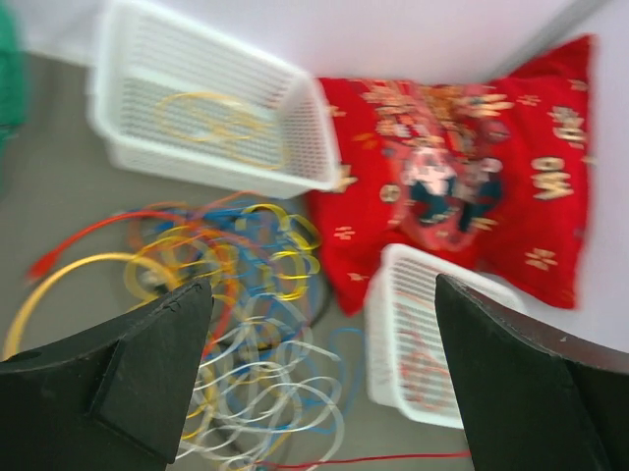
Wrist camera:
Prompt: What is the distance between the camera and pixel [295, 172]?
Response: 67.7 centimeters

Prompt: From this vantage point, how far off is pixel [459, 87]?
Response: 79.5 centimeters

Prompt: How far off is pixel [88, 246] from whoever took this picture?
Response: 45.5 centimeters

Prompt: what depth is pixel [295, 114] at
Response: 71.8 centimeters

Prompt: Between pixel [556, 35] and pixel [48, 451], which is further from where the shot was taken?
Response: pixel [556, 35]

Prompt: At what distance from the camera does pixel [134, 140] appear?
Response: 44.1 centimeters

Prompt: dist pixel [88, 246] to pixel [48, 451]?
Response: 45.3 centimeters

